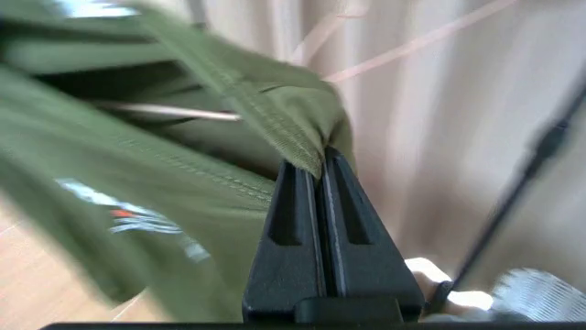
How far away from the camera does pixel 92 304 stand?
45.68 inches

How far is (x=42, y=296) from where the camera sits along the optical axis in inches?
47.51

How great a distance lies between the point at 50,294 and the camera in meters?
1.207

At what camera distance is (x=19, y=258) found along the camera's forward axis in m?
1.313

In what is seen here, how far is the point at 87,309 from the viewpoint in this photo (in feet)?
3.792

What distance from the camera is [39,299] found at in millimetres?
1203

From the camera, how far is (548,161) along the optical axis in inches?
23.99

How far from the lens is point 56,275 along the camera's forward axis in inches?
49.41

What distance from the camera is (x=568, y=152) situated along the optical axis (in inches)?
22.84
